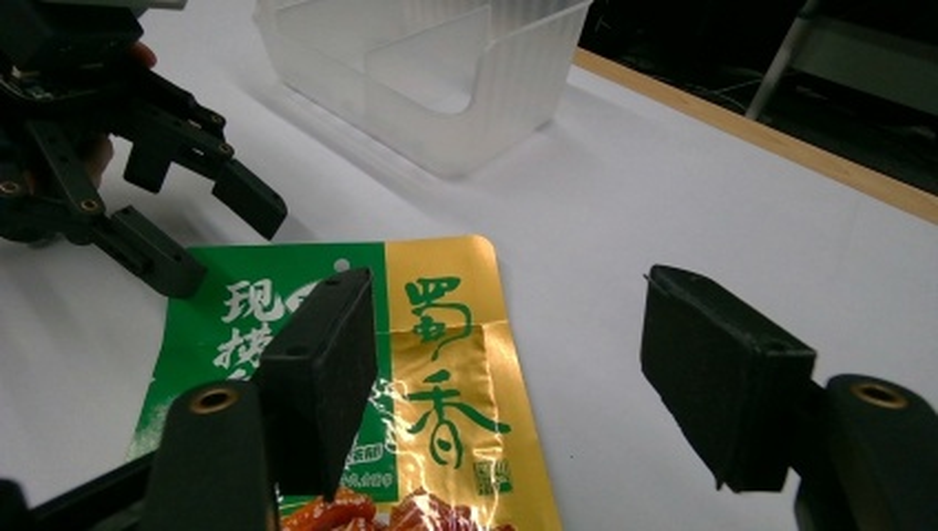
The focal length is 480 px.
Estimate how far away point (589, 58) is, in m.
0.498
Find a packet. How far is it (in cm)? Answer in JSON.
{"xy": [443, 465], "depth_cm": 18.9}
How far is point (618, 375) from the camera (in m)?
0.230
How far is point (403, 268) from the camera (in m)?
0.252
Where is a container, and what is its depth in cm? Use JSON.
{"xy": [439, 71], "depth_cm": 37.2}
